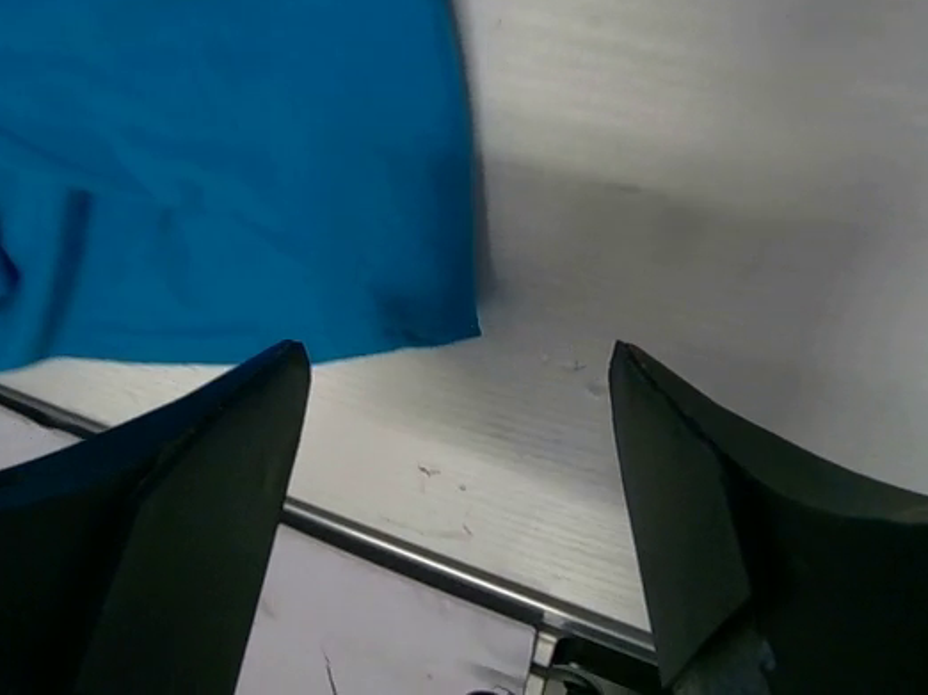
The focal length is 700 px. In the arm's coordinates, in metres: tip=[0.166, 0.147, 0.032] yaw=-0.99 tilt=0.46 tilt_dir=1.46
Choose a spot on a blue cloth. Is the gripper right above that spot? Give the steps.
Blue cloth: pixel (196, 130)
Where the gripper would land: (500, 291)
Gap right in the image ≈ -0.078 m
Gap up in the image ≈ 0.032 m
Image right, in the arm's axes = (cos(yaw), sin(yaw)) = (cos(-0.99), sin(-0.99)) = (0.549, -0.836)
Image up, in the arm's axes = (-sin(yaw), cos(yaw)) = (0.836, 0.549)
Move = gap right * image right + gap up * image up = -0.078 * (0.549, -0.836) + 0.032 * (0.836, 0.549) = (-0.016, 0.083) m
Target = tip + move = (0.166, 0.147) + (-0.016, 0.083) = (0.150, 0.230) m
Distance to move = sqrt((-0.016)^2 + 0.083^2) = 0.085 m
Lined up (within 0.02 m)? 0.085 >= 0.02, so no
